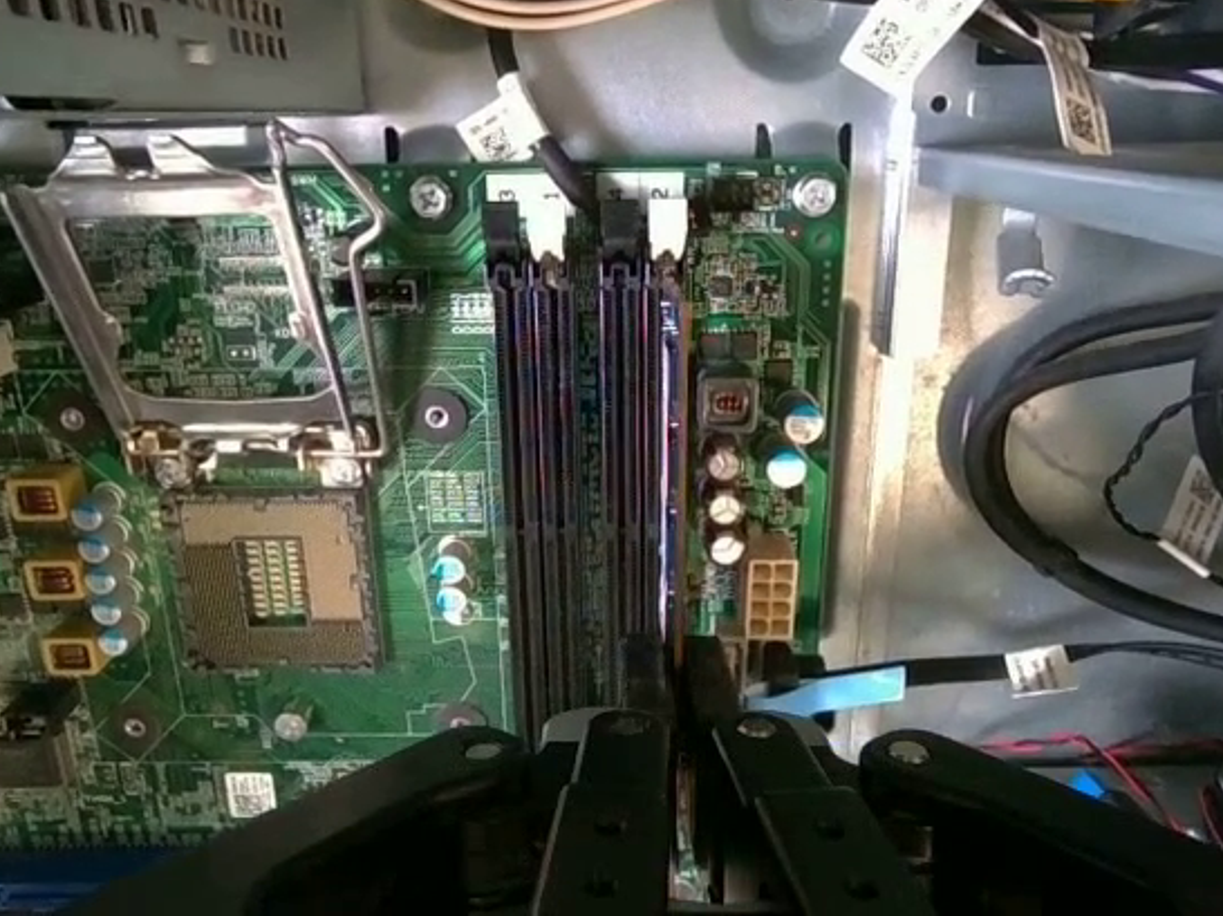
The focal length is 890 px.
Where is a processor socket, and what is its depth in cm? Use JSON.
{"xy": [265, 583], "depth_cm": 19.0}
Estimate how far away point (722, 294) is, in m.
0.172
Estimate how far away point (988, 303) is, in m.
0.186
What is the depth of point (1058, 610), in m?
0.208
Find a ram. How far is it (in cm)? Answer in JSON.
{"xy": [673, 471], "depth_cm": 16.7}
